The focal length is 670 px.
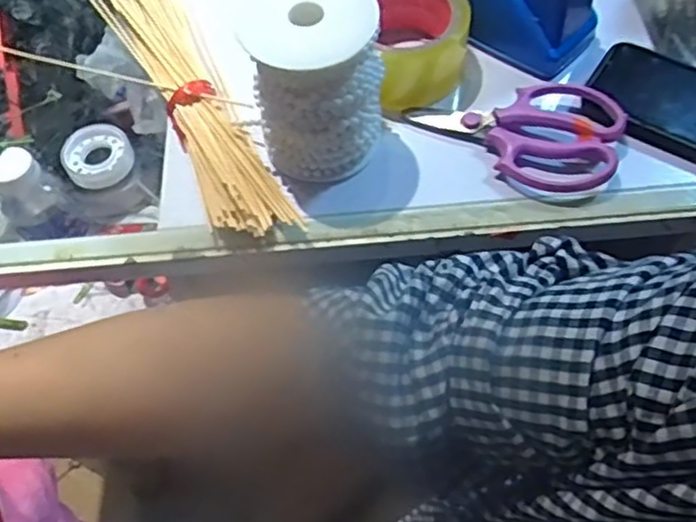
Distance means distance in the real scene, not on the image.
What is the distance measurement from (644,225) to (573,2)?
0.177 m

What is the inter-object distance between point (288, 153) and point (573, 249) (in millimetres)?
249

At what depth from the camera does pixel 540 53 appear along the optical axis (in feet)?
1.761

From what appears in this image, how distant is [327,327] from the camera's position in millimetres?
301

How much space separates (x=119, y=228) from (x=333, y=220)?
11.39 inches

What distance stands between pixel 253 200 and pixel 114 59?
23.2 cm

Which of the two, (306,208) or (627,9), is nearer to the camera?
(306,208)

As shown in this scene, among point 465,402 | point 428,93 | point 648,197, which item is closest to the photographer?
point 465,402

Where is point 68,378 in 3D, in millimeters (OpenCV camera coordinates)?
(-126, 53, 304)

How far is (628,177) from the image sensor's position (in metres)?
0.493

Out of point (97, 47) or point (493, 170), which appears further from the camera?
point (97, 47)

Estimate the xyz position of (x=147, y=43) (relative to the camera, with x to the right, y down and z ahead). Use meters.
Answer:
(-0.166, -0.180, 0.558)

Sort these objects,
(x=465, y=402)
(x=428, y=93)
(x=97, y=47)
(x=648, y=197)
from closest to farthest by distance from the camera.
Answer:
(x=465, y=402) → (x=648, y=197) → (x=428, y=93) → (x=97, y=47)

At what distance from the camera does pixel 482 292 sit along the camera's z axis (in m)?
0.280

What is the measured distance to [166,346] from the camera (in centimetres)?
31.1

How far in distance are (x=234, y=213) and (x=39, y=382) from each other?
194 mm

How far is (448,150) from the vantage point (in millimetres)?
517

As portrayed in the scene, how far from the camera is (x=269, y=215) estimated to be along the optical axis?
47.1cm

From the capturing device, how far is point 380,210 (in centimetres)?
49.2

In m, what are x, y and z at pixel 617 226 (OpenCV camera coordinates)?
(0.193, -0.025, 0.483)

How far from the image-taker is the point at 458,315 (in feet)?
0.907

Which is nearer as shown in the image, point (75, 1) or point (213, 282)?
point (213, 282)

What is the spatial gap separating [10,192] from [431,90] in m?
0.379
